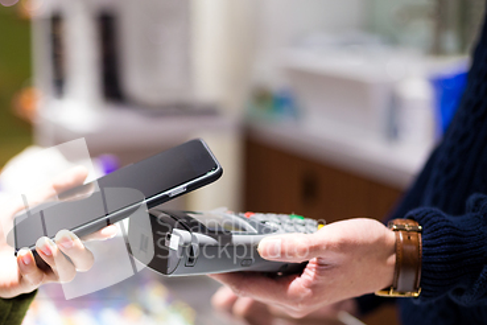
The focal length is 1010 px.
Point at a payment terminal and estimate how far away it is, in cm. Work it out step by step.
Position in the image: (215, 241)
Edge pixels: (131, 242), (324, 223)
Size in pixels = sqrt((324 - 131)^2 + (242 - 223)^2) = 194 px
True size: about 13.5 cm
Depth = focal length * true size / size in pixels = 1010 * 13.5 / 194 = 70.3 cm
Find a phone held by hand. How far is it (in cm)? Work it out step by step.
Position in the image: (119, 194)
Edge pixels: (16, 234), (214, 157)
Size in pixels = sqrt((214 - 16)^2 + (234 - 157)^2) = 212 px
True size: about 14.6 cm
Depth = focal length * true size / size in pixels = 1010 * 14.6 / 212 = 69.6 cm
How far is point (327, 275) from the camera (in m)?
0.713
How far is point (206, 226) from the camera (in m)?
0.708
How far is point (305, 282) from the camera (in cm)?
71.9
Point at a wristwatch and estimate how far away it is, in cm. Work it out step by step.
Position in the image: (405, 259)
Edge pixels: (404, 296), (408, 219)
Size in pixels = sqrt((408 - 404)^2 + (296 - 219)^2) = 77 px
True size: about 5.5 cm
Depth = focal length * true size / size in pixels = 1010 * 5.5 / 77 = 72.1 cm
